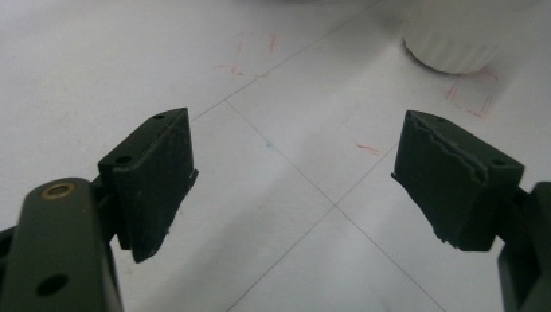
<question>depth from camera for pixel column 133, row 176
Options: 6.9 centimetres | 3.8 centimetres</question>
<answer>6.9 centimetres</answer>
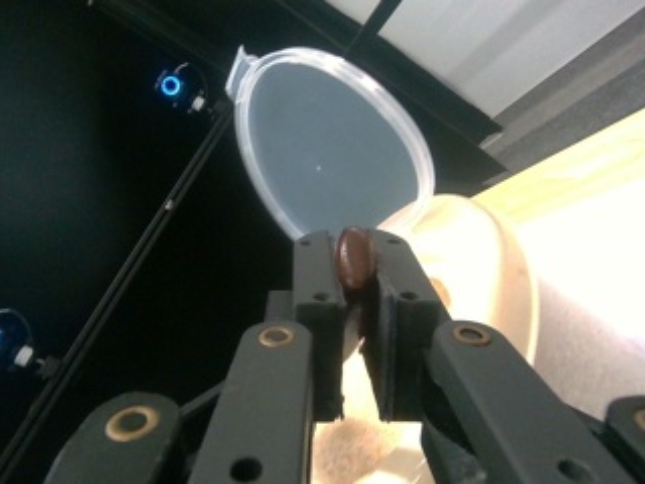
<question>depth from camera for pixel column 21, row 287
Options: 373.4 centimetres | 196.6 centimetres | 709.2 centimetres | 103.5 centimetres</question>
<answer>103.5 centimetres</answer>
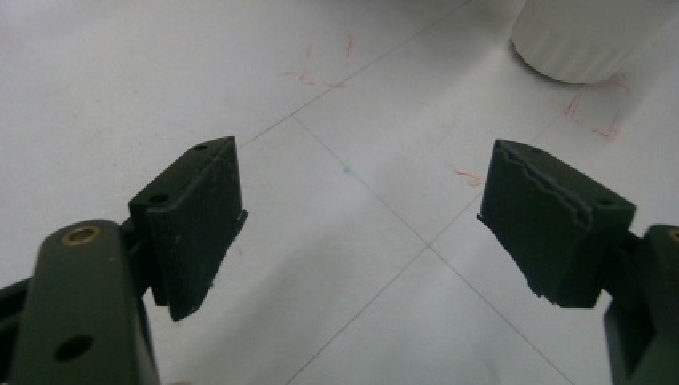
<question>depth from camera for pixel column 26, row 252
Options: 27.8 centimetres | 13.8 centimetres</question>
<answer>13.8 centimetres</answer>
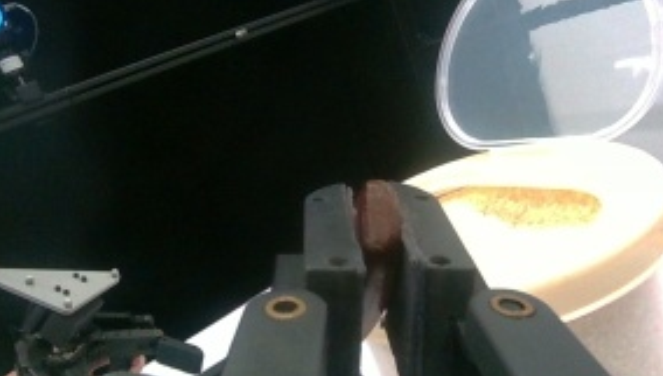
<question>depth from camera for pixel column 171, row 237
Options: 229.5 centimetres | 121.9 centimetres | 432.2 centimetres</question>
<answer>121.9 centimetres</answer>
